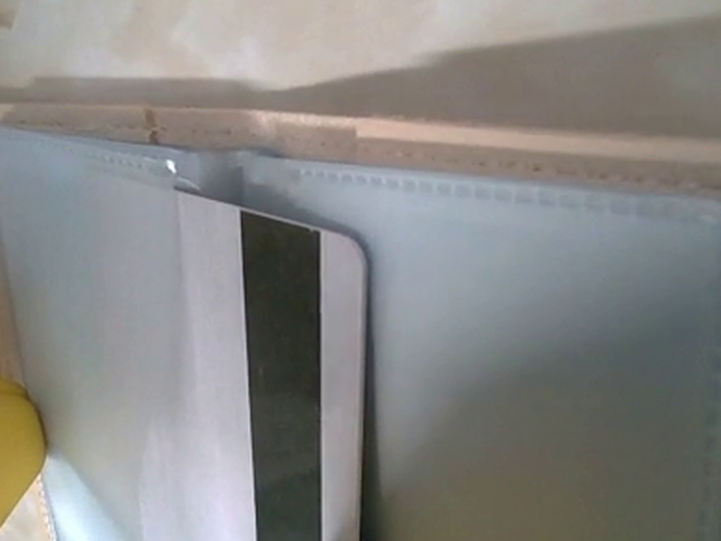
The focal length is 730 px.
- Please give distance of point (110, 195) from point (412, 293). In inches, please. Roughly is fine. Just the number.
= 2
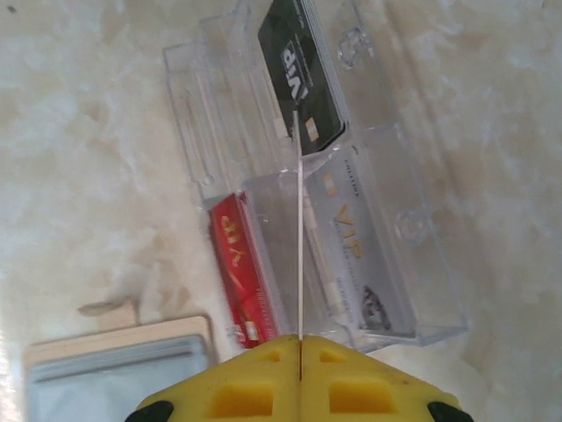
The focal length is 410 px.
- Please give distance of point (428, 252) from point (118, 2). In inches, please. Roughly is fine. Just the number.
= 11
